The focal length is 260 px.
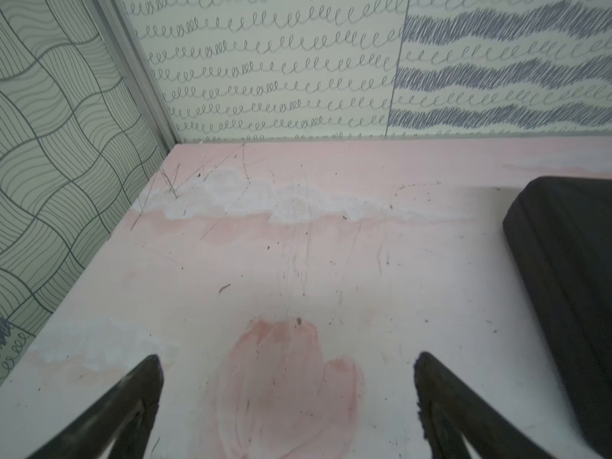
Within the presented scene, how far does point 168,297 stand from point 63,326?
4.07 inches

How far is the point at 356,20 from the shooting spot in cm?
33.1

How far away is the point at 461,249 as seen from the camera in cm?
27.0

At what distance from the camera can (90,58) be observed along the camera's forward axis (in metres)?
0.325

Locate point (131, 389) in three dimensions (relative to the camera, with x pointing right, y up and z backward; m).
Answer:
(-0.053, -0.045, -0.076)

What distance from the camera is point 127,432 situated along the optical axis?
77 mm

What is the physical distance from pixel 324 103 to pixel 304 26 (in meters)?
0.101

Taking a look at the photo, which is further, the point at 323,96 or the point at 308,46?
the point at 323,96

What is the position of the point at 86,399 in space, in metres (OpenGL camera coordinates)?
(-0.179, -0.129, -0.200)

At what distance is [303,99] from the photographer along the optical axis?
0.406 m

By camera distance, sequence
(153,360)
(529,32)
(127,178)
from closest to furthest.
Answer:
(153,360), (529,32), (127,178)

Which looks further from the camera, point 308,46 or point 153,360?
point 308,46

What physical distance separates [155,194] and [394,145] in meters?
0.357

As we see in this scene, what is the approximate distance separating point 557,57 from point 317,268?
40.2 cm

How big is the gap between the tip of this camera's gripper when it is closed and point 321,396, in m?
0.122

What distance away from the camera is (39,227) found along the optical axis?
0.273 meters

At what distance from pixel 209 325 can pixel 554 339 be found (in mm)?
267

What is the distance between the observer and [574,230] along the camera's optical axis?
197 millimetres

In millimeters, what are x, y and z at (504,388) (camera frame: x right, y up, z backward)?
(139, -105, -194)

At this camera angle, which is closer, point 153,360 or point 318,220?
point 153,360

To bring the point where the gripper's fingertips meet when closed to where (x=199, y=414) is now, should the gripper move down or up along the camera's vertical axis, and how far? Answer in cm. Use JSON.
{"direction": "down", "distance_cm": 8.1}

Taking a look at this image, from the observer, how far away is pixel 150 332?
0.232 meters

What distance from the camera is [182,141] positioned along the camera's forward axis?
0.478 meters

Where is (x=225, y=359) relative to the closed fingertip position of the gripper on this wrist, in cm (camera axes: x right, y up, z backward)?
(-6.1, -5.4, -11.8)

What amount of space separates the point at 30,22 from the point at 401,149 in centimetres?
46.8

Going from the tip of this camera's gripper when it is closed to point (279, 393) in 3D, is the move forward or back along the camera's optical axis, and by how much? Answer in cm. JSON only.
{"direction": "forward", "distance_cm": 10.2}

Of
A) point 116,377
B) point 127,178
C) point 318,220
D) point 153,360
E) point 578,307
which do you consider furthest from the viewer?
point 127,178
